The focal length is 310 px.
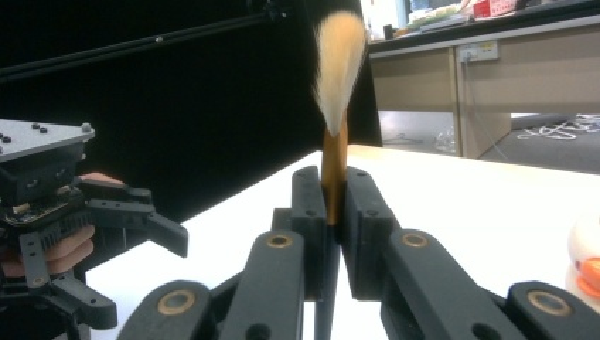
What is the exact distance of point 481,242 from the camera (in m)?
0.324

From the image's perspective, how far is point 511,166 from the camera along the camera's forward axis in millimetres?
470

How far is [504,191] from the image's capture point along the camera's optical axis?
0.392 metres

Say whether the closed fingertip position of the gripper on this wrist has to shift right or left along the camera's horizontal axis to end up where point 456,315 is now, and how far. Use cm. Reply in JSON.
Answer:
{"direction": "right", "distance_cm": 1.7}

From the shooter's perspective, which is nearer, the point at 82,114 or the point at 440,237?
the point at 440,237

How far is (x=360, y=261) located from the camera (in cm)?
7.9

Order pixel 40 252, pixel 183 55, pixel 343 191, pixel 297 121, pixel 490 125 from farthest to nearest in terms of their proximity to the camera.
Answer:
pixel 490 125, pixel 297 121, pixel 183 55, pixel 40 252, pixel 343 191

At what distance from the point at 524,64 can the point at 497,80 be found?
4.82 inches

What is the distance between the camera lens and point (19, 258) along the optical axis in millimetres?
202

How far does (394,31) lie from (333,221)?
2.094 meters

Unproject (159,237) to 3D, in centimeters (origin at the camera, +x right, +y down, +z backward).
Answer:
(-11.2, 5.4, -24.4)

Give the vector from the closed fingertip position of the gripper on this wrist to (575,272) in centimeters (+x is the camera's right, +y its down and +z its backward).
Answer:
(15.9, 5.6, -7.4)

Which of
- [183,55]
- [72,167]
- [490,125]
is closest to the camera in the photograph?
[72,167]

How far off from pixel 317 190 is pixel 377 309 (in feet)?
0.785

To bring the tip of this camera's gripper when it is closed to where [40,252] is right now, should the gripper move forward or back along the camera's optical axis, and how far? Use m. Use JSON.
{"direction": "forward", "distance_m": 0.085}

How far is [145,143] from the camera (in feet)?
3.837

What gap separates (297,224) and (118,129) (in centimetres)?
124.0

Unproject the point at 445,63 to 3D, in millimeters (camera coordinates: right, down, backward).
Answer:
(743, -545, -1565)

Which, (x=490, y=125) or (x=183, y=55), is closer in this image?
(x=183, y=55)

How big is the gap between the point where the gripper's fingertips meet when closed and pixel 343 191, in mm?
18

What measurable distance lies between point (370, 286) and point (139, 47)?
1.273 meters

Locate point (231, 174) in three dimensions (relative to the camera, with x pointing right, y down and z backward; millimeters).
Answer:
(-310, 24, -1397)

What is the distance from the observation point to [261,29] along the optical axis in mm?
1366

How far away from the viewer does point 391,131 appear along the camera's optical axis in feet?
8.362

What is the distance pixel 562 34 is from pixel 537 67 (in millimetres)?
140

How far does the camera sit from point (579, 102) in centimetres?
127.0
